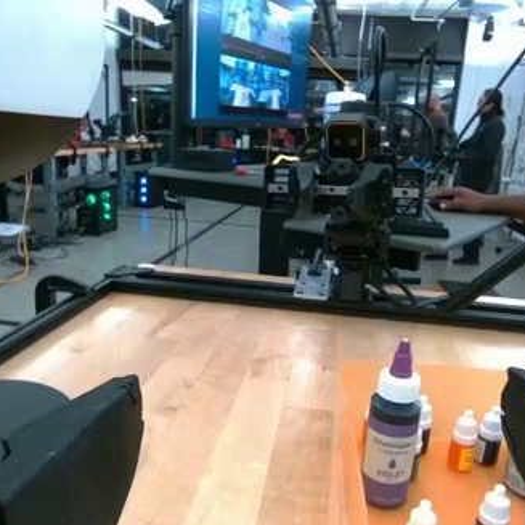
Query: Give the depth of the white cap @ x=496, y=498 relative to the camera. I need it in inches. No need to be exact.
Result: 12 in.
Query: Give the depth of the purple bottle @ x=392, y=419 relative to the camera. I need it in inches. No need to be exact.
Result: 14 in.
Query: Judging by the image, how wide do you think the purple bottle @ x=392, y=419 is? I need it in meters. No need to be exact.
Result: 0.03 m.
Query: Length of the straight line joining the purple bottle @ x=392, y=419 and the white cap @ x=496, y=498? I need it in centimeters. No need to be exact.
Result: 8 cm.
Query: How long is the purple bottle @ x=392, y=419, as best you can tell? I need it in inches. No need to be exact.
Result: 5 in.
